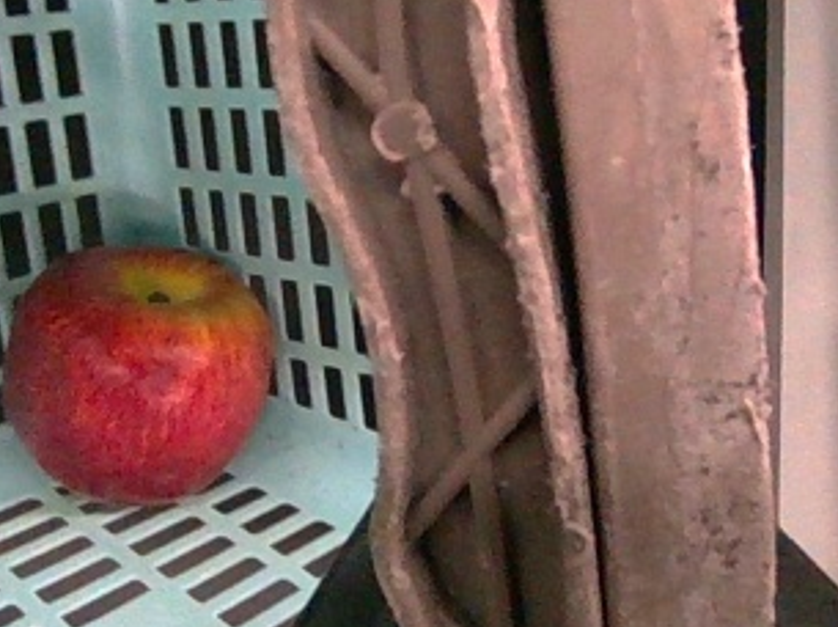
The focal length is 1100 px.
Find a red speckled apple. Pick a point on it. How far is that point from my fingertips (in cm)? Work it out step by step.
Where the fingertips would meet: at (548, 492), depth ≈ 10.2 cm
Red speckled apple: at (138, 345), depth ≈ 29.8 cm
Ahead = object depth - fingertip depth = 29.8 - 10.2 = 19.6 cm
Right of the fingertips ≈ -9.4 cm
Down from the fingertips ≈ 0.2 cm
Distance = √(ahead² + right² + down²) = √(19.6² + (-9.4)² + 0.2²) = 21.7 cm
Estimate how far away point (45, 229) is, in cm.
34.4
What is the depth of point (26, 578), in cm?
29.7
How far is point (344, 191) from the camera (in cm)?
7.5
